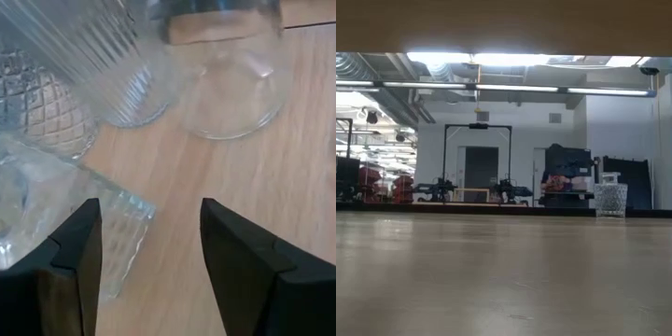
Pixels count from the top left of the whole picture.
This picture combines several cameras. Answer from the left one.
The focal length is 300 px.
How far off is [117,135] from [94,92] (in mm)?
39

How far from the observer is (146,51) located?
0.15 m

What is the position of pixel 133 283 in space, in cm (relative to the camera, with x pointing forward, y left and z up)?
(15.6, 1.8, -5.9)

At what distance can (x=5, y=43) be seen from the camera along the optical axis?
0.378 feet

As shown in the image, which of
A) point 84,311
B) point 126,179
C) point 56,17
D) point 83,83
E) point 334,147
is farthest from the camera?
point 334,147

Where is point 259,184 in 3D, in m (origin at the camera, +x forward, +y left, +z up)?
(0.152, -0.042, -0.008)

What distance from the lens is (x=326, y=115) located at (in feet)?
0.50

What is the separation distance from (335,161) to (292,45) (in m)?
0.15

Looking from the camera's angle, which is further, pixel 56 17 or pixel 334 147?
pixel 334 147

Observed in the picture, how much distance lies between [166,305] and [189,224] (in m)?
0.04

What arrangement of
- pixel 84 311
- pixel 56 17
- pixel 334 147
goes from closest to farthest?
pixel 84 311
pixel 56 17
pixel 334 147

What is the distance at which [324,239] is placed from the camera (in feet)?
0.88

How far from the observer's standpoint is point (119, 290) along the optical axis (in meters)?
0.16

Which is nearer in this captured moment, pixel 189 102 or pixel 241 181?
pixel 241 181

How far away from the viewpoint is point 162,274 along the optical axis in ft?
0.50

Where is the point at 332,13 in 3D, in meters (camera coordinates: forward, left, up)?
(0.162, -0.080, 0.076)

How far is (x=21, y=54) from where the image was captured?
4.82 inches

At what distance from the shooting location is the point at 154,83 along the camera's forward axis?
169 millimetres

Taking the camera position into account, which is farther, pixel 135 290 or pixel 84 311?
pixel 135 290

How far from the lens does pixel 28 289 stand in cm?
3.6

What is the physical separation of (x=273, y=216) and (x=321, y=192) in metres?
0.02

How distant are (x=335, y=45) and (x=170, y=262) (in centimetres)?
13.3

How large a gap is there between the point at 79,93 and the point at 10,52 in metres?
0.04
